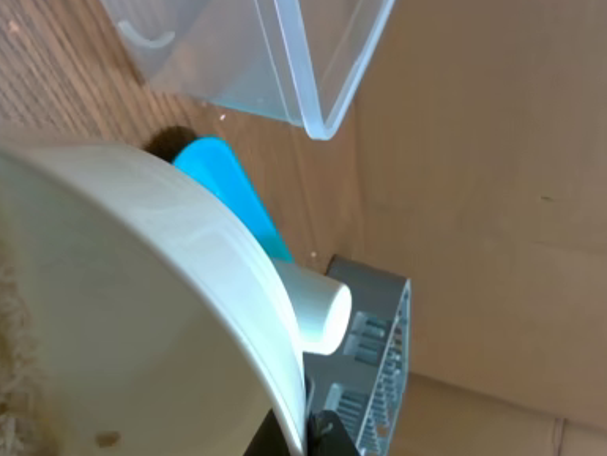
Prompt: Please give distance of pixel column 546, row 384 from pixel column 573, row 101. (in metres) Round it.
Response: Approx. 0.77 m

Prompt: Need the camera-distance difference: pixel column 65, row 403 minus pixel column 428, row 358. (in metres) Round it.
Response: Approx. -1.07 m

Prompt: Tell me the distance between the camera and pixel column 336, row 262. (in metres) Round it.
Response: Approx. 0.68 m

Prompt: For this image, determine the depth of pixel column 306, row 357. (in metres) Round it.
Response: Approx. 0.62 m

